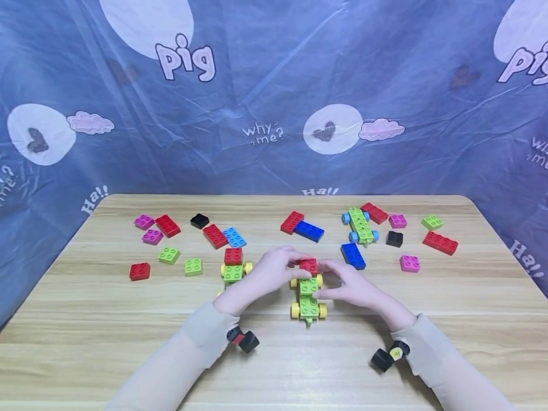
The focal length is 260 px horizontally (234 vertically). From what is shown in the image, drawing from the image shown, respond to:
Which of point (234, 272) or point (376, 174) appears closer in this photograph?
point (234, 272)

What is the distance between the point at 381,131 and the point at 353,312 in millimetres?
413

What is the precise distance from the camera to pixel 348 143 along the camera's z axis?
587mm

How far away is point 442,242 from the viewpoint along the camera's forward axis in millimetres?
572

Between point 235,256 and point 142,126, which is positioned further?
point 142,126

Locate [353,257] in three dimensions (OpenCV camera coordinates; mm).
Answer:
(166, 121, 551)

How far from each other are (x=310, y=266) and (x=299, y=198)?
0.281m

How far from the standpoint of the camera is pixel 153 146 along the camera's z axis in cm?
60.5

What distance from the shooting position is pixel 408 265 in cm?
53.6

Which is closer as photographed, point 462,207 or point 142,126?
point 142,126

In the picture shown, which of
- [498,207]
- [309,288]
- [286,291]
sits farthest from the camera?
[498,207]

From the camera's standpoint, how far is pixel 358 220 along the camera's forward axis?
617mm

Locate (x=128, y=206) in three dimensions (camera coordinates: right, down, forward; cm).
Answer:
(-37.8, 0.3, 69.6)

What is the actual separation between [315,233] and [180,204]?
363 millimetres

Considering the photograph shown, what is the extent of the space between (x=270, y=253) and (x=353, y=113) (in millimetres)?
353

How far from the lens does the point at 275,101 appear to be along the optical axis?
510 mm

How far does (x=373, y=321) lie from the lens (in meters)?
0.473

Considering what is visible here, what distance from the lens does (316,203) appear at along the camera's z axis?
70.0cm

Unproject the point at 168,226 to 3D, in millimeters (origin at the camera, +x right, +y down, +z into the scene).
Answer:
(-248, 54, 630)

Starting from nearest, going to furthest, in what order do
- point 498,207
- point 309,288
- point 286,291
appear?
point 309,288
point 286,291
point 498,207

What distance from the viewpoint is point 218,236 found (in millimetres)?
607

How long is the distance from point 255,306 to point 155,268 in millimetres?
229

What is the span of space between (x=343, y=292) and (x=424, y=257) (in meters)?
0.246
